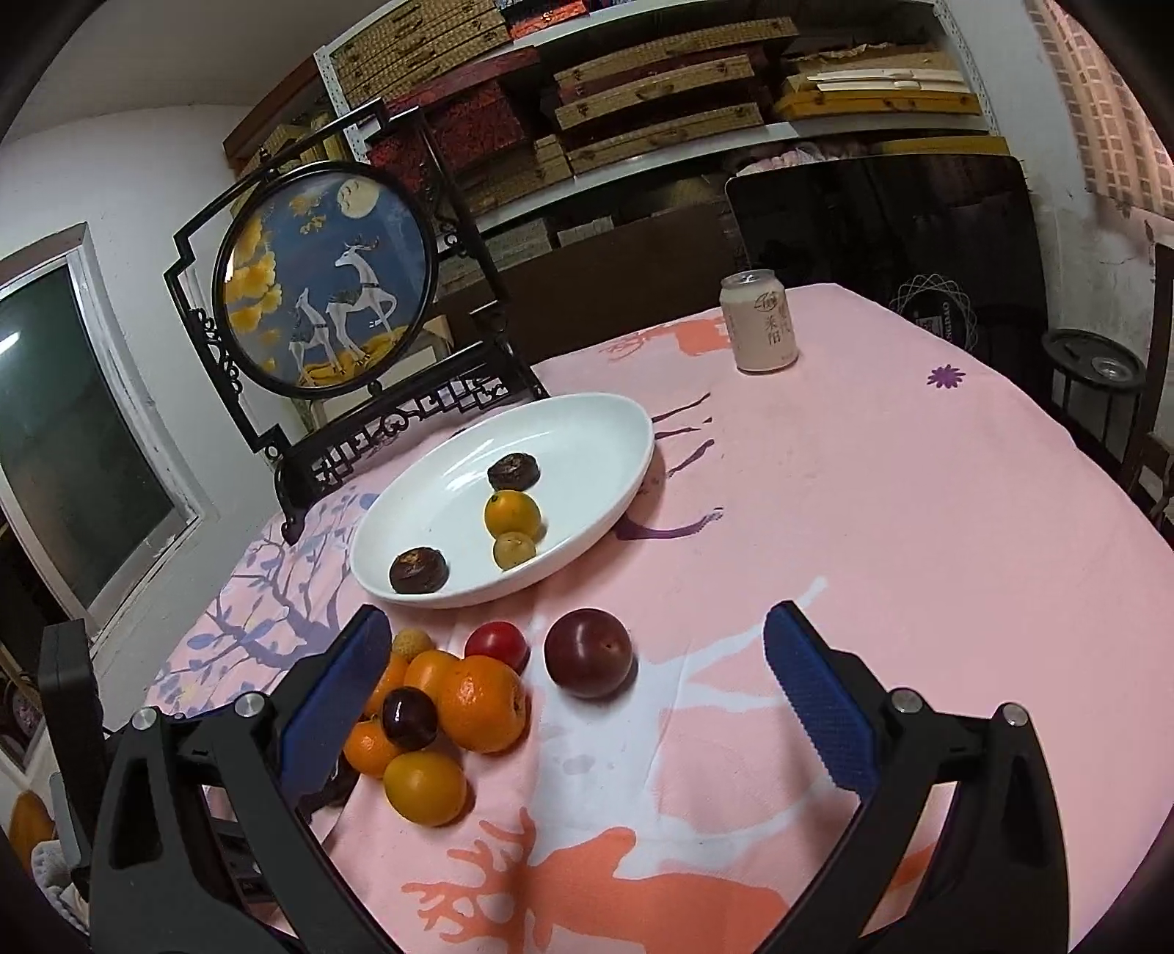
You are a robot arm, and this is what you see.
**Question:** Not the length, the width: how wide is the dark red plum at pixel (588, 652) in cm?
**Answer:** about 3.9 cm

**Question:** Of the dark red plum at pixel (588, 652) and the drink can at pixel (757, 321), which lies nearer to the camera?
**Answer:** the dark red plum

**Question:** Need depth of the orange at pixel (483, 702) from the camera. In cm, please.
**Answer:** about 17.1 cm

